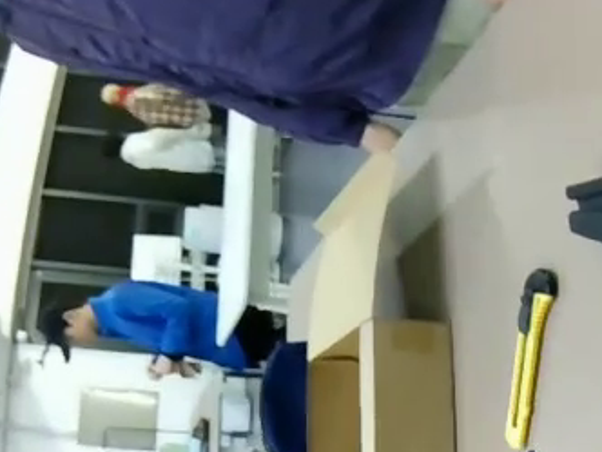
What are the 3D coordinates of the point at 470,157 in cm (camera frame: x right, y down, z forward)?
(17.1, -7.1, 65.3)

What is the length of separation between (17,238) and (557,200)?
651.6 cm

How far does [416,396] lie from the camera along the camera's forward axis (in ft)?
2.060

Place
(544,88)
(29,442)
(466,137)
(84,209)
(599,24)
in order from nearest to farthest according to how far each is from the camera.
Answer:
(599,24) < (544,88) < (466,137) < (29,442) < (84,209)

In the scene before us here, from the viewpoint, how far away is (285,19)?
30.38 inches

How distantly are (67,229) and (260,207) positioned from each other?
192.08 inches

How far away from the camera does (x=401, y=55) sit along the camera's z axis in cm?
82.2

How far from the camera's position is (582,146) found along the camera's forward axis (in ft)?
1.550

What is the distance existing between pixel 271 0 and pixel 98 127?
21.535 ft

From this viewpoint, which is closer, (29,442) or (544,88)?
(544,88)

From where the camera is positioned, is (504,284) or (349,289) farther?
(349,289)

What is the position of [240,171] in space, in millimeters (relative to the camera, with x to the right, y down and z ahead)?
(-216, -195, 2345)

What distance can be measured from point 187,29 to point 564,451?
62.5 cm

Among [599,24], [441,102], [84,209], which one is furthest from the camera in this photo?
[84,209]

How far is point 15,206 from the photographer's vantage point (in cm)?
636.9

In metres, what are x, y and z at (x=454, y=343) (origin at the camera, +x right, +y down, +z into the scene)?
(0.155, 0.118, 0.648)

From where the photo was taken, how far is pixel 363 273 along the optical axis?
2.314 ft

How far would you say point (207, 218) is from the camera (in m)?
5.283

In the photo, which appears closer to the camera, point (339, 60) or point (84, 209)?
point (339, 60)

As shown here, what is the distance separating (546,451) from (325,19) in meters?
0.548

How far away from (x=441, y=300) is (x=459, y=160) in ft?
0.491

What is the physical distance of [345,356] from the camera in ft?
2.727

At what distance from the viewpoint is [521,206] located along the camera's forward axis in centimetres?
55.4
